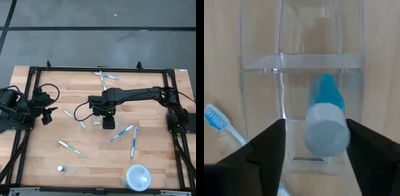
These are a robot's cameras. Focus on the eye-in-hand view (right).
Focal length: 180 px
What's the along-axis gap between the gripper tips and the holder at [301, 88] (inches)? 3.0 inches along the approach axis.
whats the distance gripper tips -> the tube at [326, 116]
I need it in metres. 0.025 metres from the fingertips.
